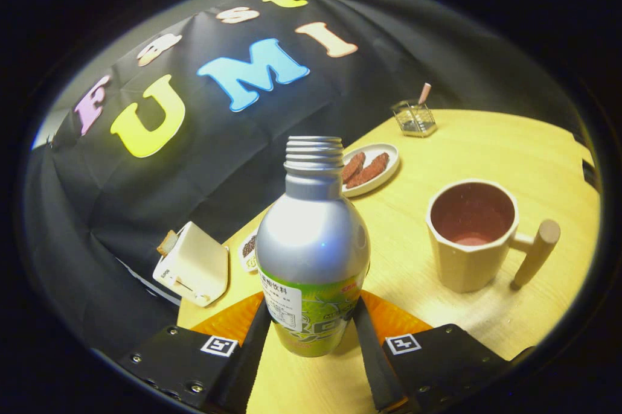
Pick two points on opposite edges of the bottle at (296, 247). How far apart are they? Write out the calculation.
Physical span ≈ 5.7 cm
Opposite edges: (256, 255), (368, 235)
Span in the image = √((368 − 256)² + (255 − 235)²) = 114 px
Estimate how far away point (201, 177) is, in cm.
55.4
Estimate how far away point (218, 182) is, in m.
0.581
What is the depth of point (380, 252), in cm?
26.9
